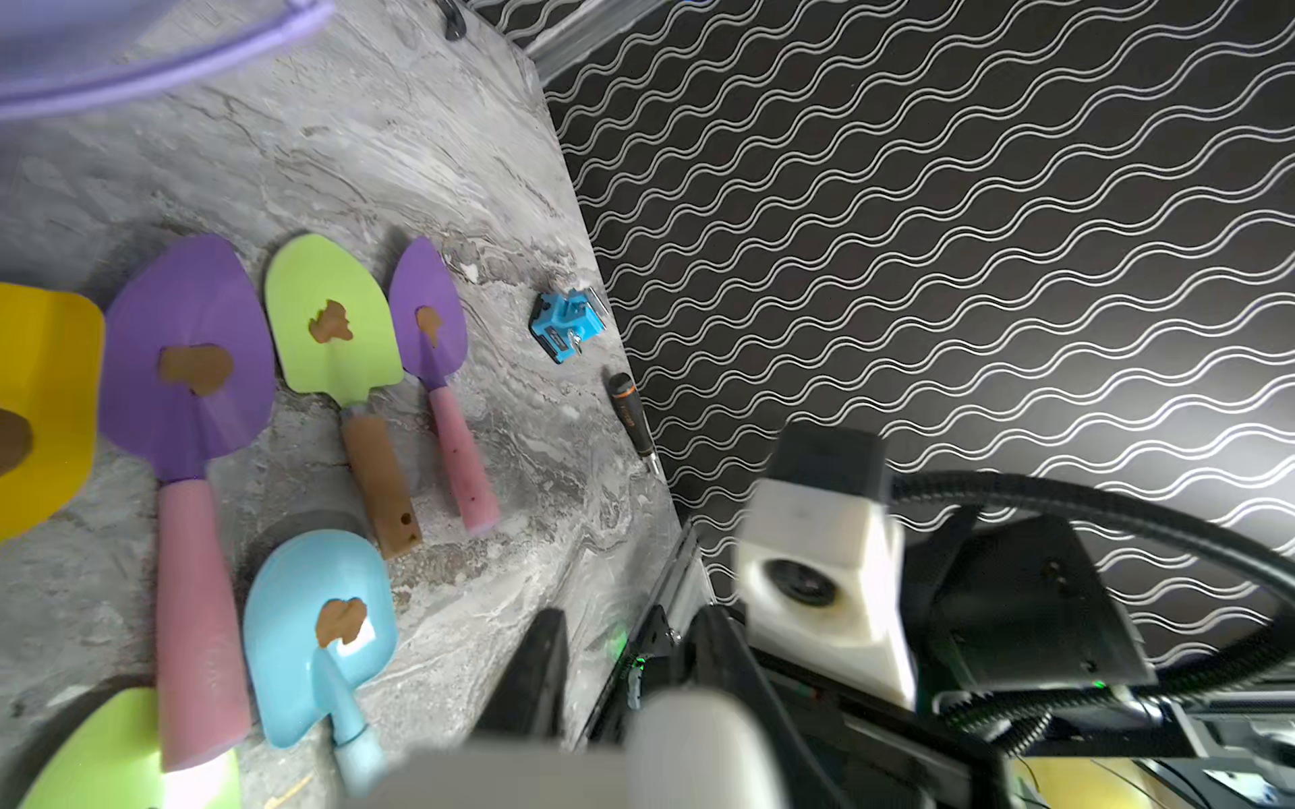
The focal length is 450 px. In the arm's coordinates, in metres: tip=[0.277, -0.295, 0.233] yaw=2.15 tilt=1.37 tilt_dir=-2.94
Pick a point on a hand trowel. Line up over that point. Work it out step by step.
Hand trowel: at (326, 305)
Where the gripper would land: (180, 695)
Gap right in the image ~ -0.018 m (measured parallel to the ground, though from here the point appears right of the landing spot)
Gap up in the image ~ 0.195 m
Image right, in the arm's axes = (cos(yaw), sin(yaw)) = (cos(2.15), sin(2.15)) = (-0.547, 0.837)
Image up, in the arm's axes = (-sin(yaw), cos(yaw)) = (-0.837, -0.547)
Move = gap right * image right + gap up * image up = -0.018 * (-0.547, 0.837) + 0.195 * (-0.837, -0.547) = (-0.153, -0.122) m
Goal = tip + move = (0.277, -0.295) + (-0.153, -0.122) = (0.124, -0.417) m
Length of the move = sqrt((-0.153)**2 + (-0.122)**2) = 0.196 m
Lined up before the move (within 0.02 m)? 0.196 >= 0.02, so no
